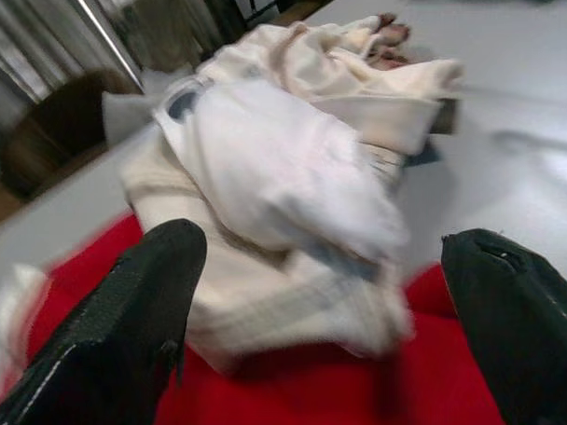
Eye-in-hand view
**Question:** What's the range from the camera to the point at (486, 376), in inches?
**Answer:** 3.1 inches.

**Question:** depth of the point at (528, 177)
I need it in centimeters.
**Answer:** 23.9 centimeters.

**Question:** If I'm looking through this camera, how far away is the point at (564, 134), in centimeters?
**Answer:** 25.1 centimeters.

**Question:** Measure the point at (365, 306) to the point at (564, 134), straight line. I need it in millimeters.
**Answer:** 212 millimeters.

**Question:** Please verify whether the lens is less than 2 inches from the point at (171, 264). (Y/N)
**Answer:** N.

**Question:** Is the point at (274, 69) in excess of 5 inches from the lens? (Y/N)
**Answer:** Y.

